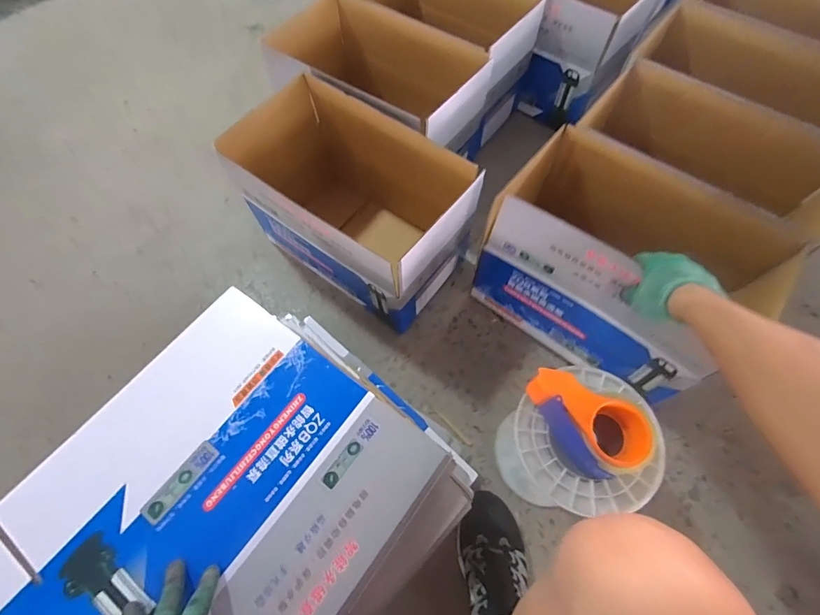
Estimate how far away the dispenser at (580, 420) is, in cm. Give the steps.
Opposite edges: (525, 389), (655, 454)
True size ≈ 18.6 cm
Apparent size = √((655 − 525)² + (454 − 389)²) = 145 px
Focal length ≈ 400 px
Depth = focal length × true size / apparent size = 400 × 18.6 / 145 = 51.3 cm
